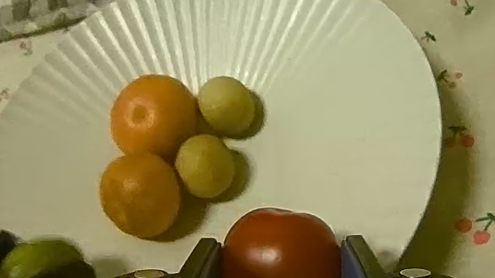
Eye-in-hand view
the light green fruit at <205, 165> width (centimetres)	2.4
sensor-to-orange fruit at <139, 185> distance (centimetres)	22.1
farther one between the light green fruit at <205, 165> and the red tomato	light green fruit
